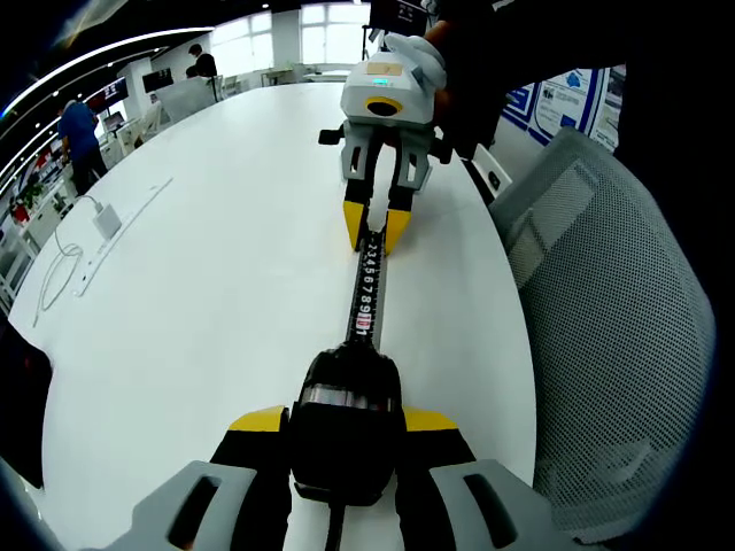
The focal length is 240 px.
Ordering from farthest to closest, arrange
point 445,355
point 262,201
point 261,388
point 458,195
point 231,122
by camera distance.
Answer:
point 231,122, point 458,195, point 262,201, point 445,355, point 261,388

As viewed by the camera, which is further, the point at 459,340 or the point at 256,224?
the point at 256,224

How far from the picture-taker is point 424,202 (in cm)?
30.8

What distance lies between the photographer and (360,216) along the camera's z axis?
8.88 inches

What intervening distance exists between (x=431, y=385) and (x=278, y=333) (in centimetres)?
12.8

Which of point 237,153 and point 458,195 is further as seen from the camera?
point 237,153

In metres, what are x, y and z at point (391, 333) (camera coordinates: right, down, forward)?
(0.030, 0.035, 0.197)

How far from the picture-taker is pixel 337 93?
0.839 metres

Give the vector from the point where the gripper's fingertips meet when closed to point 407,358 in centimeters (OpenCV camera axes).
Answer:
(3.8, -0.5, 6.9)

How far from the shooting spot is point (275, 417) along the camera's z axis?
0.089m

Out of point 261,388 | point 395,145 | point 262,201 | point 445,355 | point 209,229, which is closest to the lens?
point 261,388

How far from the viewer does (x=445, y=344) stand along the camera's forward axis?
192mm

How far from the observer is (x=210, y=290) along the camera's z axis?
211mm

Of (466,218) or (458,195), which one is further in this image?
(458,195)

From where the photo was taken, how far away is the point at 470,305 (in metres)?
0.215

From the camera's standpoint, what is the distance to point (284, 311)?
0.203m

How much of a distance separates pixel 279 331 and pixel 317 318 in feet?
0.109

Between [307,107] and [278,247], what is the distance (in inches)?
27.55

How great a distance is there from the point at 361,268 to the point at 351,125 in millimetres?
142

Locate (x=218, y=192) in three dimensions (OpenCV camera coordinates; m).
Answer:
(-0.209, -0.151, 0.313)

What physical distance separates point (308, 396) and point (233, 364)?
0.116 metres

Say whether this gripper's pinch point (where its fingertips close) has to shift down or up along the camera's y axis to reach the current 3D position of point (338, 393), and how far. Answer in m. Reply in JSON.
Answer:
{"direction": "up", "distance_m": 0.020}

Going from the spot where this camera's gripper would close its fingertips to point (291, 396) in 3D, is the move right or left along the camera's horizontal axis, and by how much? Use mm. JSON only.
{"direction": "left", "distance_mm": 50}

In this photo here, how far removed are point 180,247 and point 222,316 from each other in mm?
132

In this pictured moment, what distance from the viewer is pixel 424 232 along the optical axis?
10.65 inches

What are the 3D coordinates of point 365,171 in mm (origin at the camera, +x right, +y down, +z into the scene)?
(11, -112, 212)

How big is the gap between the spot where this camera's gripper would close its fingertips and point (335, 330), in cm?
8.7
